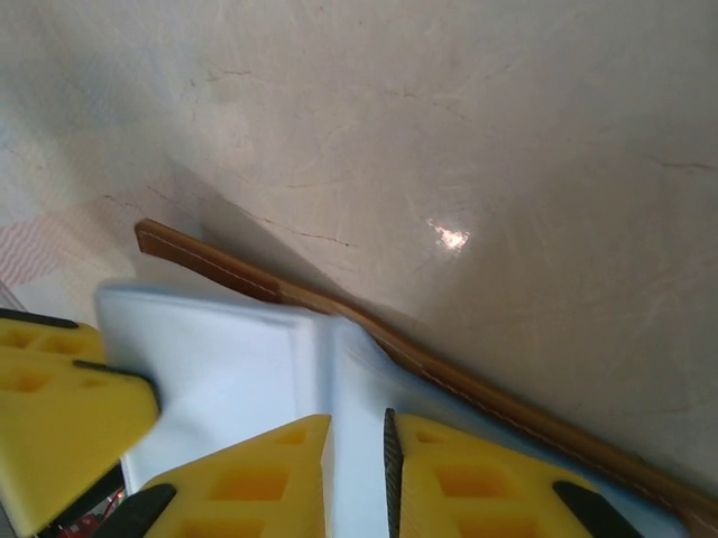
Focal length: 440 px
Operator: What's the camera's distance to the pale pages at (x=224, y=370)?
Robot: 110 mm.
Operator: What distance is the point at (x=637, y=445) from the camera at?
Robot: 73 mm.
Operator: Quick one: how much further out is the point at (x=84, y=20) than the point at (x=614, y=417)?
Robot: 53 mm.
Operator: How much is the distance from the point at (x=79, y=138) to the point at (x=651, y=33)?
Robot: 182 mm.
